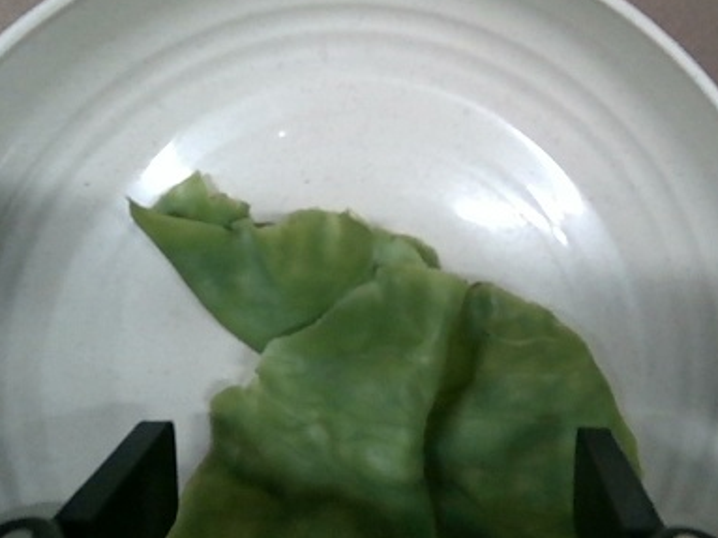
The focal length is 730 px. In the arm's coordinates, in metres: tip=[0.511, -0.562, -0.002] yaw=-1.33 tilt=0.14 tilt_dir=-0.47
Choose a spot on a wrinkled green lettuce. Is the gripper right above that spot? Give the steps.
Wrinkled green lettuce: at (381, 488)
Spot straight below the gripper: (376, 466)
Gap right in the picture ≈ 0.000 m
Gap up in the picture ≈ 0.003 m
Picture right, in the arm's axes = (cos(yaw), sin(yaw)) = (cos(-1.33), sin(-1.33)) = (0.238, -0.971)
Picture up, in the arm's axes = (-sin(yaw), cos(yaw)) = (0.971, 0.238)
Move = gap right × picture right + gap up × picture up = 0.000 × (0.238, -0.971) + 0.003 × (0.971, 0.238) = (0.003, 0.001) m
Target = tip + move = (0.511, -0.562) + (0.003, 0.001) = (0.514, -0.561) m
Distance to move = √(0.003² + 0.001²) = 0.003 m
Lined up (within 0.02 m)? 0.003 < 0.02, so yes
